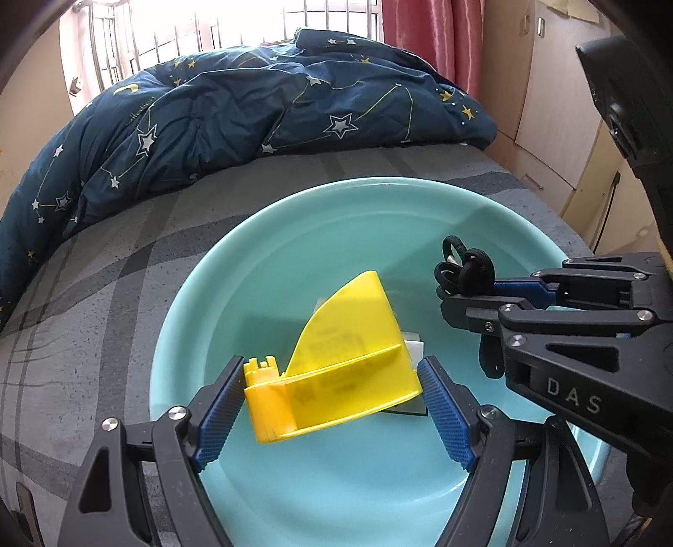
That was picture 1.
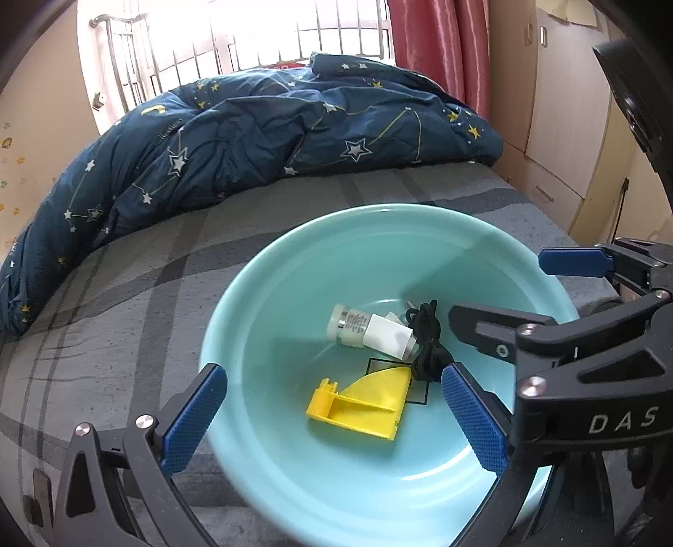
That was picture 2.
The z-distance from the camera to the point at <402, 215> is 9.1 inches.
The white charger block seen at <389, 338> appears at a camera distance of 8.4 inches.
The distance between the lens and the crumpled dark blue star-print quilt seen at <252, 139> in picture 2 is 16.3 inches.
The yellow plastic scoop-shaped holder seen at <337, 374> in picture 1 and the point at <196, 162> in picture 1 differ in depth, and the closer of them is the yellow plastic scoop-shaped holder seen at <337, 374> in picture 1.
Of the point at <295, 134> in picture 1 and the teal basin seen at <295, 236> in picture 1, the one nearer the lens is the teal basin seen at <295, 236> in picture 1.
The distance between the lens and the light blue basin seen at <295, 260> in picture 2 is 8.8 inches.
